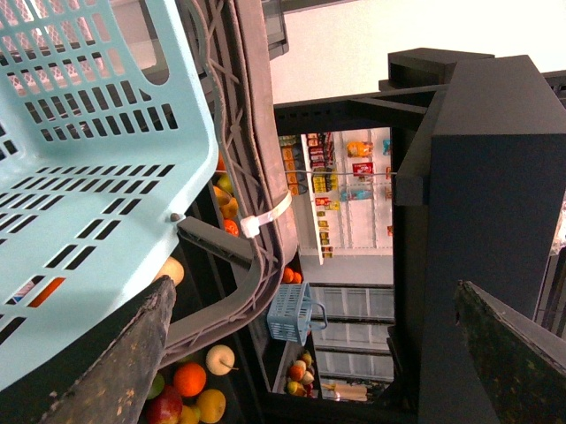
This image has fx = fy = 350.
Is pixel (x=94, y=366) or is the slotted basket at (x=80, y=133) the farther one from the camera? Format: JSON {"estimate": "slotted basket at (x=80, y=133)"}
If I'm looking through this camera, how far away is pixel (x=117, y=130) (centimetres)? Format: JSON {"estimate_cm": 33.8}
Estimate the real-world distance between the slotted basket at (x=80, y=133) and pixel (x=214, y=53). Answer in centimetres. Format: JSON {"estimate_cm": 28.9}
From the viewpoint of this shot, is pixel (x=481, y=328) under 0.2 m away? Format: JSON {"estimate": true}
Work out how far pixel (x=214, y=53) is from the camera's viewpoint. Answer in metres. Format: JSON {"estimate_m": 0.112}
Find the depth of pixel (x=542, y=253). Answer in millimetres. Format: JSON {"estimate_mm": 305}
